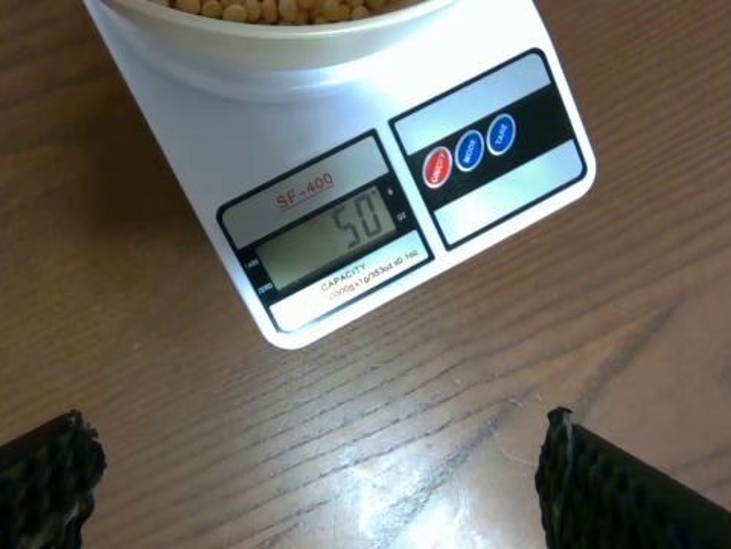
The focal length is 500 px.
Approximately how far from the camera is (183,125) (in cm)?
17.0

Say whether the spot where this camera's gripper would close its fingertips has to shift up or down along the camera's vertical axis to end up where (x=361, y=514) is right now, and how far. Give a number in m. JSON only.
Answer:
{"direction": "down", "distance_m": 0.068}

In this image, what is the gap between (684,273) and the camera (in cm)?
24.0

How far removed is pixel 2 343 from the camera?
18.0 cm

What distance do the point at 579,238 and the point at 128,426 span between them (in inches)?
8.21

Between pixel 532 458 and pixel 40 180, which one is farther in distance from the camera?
pixel 532 458

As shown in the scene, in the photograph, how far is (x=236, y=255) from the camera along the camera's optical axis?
17.9cm

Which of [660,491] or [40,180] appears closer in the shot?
[660,491]

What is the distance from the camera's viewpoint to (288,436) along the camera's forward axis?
204 millimetres

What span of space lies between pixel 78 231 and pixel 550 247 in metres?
0.20

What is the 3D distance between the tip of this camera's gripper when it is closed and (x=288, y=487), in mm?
124

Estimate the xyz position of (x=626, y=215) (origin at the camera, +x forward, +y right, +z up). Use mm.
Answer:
(233, 117, 27)

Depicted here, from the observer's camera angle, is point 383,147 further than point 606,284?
No

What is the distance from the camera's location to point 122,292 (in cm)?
18.9

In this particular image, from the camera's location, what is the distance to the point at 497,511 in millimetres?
223

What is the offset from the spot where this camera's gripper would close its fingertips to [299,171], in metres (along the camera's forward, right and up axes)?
(0.087, -0.015, 0.072)

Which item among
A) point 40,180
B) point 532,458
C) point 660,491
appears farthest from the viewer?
point 532,458

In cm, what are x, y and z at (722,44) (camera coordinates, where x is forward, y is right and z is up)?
(24.3, 16.5, 10.6)

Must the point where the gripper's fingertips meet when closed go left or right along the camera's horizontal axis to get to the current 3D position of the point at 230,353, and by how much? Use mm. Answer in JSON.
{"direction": "left", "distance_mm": 46}

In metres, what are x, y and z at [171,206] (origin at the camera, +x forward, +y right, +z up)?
(0.193, -0.078, 0.027)

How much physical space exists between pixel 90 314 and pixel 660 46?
0.904 ft

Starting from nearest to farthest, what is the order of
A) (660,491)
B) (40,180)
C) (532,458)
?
1. (660,491)
2. (40,180)
3. (532,458)

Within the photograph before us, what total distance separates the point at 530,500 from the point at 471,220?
12.9cm

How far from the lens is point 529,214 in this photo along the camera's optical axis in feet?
0.65

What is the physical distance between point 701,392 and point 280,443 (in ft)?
0.64

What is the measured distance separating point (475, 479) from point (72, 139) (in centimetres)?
22.0

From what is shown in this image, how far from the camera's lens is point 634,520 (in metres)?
0.08
